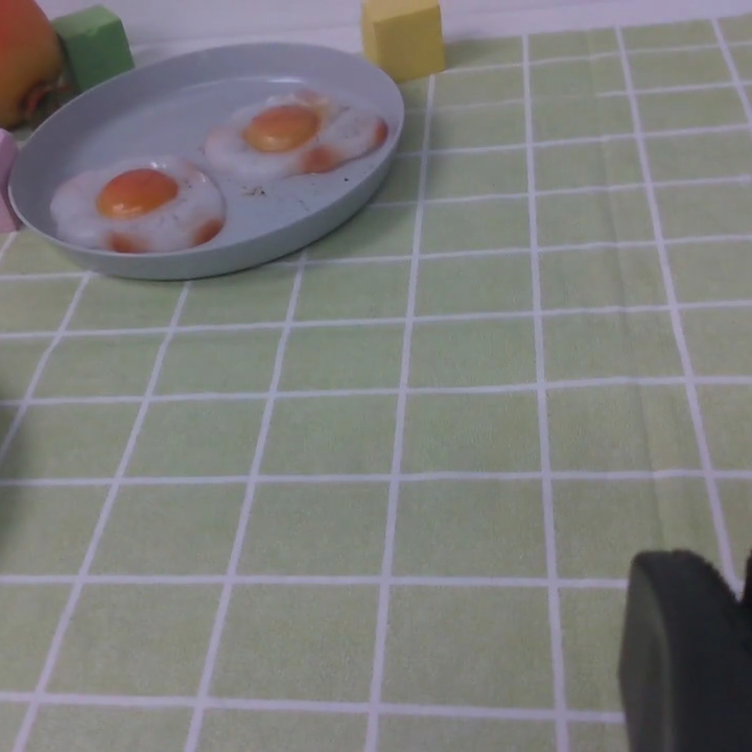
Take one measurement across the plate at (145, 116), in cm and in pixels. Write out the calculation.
Real size ≈ 18.6 cm
Opposite edges: (14, 209), (403, 116)
Apparent size = √((403 − 14)² + (209 − 116)²) = 400 px
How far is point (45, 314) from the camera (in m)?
0.40
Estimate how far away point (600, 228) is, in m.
0.39
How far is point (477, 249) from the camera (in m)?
0.39
